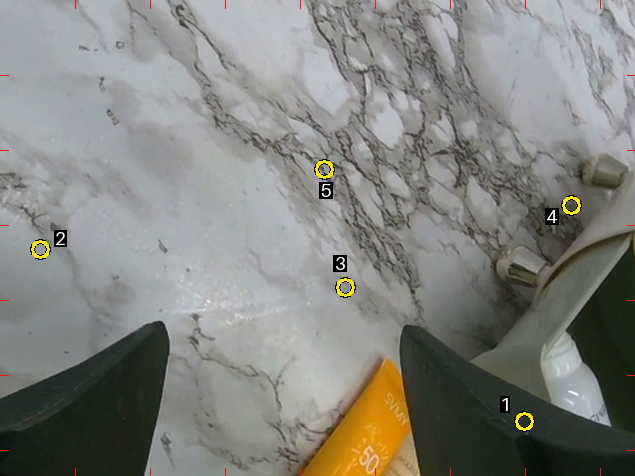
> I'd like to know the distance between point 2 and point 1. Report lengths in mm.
171 millimetres
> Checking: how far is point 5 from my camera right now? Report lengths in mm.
256 millimetres
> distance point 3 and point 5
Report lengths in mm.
61 millimetres
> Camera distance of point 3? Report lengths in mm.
262 millimetres
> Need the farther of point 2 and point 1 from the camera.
Point 2
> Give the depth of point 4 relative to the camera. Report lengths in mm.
386 millimetres
